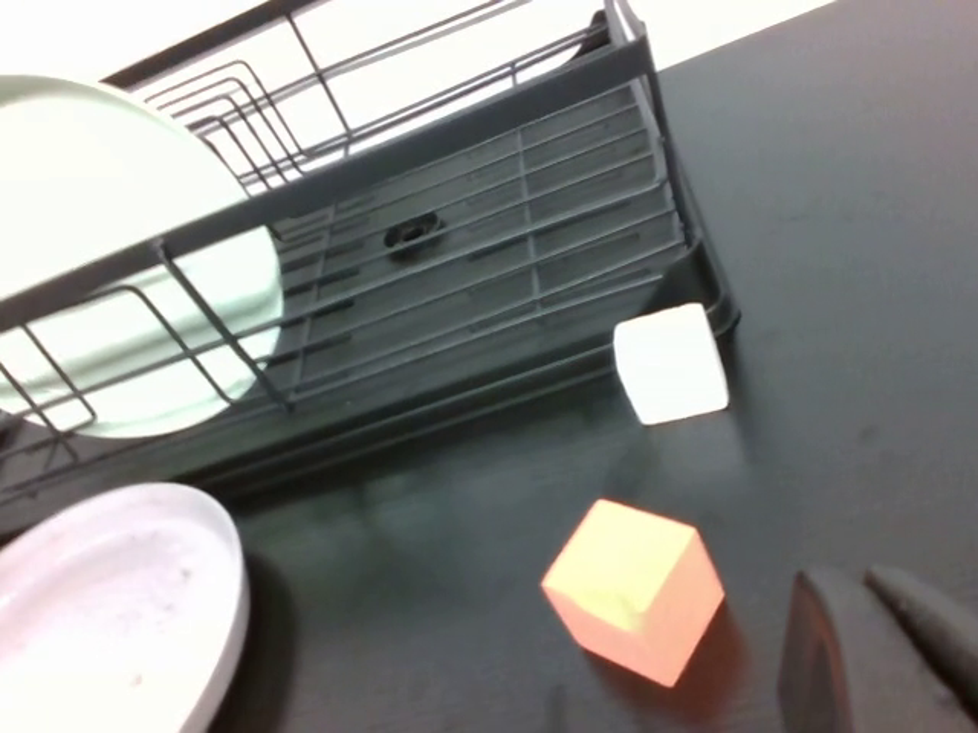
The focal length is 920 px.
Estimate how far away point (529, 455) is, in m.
0.392
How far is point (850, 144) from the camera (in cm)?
47.2
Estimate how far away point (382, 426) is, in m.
0.430
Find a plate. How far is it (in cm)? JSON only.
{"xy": [124, 591], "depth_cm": 41.7}
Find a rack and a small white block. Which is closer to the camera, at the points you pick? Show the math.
Rack: at (469, 232), depth ≈ 53.4 cm
Small white block: at (667, 358), depth ≈ 35.9 cm
Depths: 35.9 < 53.4
Closer: small white block
